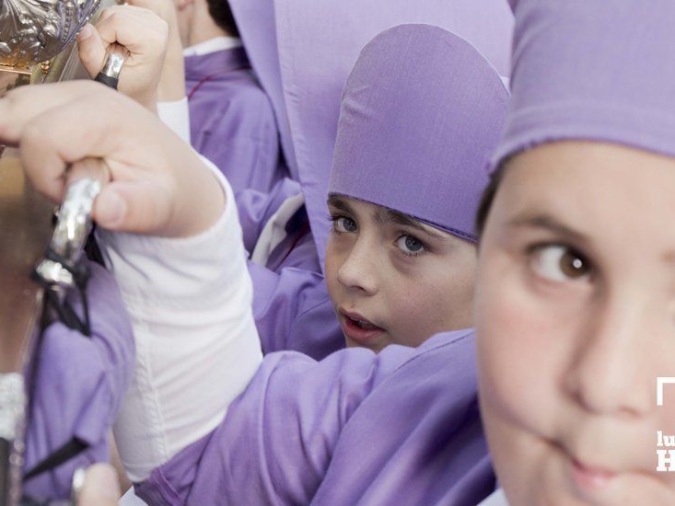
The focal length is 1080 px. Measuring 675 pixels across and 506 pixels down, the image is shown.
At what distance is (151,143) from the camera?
1.91 feet

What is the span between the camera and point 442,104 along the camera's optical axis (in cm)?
129

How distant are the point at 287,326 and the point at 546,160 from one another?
0.82m

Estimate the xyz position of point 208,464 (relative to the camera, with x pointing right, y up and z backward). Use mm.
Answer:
(-93, -152, -781)

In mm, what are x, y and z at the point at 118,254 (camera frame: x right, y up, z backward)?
(-127, -1, -632)

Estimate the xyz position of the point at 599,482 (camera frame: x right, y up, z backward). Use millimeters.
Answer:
(132, -115, -542)

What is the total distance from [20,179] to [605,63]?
32cm

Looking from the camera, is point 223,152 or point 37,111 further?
point 223,152

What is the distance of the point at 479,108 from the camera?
1295 millimetres

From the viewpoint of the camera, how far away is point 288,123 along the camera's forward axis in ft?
5.99

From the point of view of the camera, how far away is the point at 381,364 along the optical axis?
2.75 ft

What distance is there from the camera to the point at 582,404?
535 millimetres

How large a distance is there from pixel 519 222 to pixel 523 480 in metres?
0.14

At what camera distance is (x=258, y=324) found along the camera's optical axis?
1.34 metres

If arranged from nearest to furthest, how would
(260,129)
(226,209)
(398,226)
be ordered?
(226,209)
(398,226)
(260,129)

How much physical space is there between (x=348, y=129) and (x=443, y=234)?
0.59 feet

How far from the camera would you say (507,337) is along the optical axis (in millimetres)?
577

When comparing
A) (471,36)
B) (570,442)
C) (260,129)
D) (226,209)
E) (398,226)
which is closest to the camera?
(570,442)

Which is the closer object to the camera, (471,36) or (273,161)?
(471,36)

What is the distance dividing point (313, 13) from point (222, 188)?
41.5 inches

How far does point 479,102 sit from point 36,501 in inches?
36.0

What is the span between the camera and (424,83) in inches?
50.9
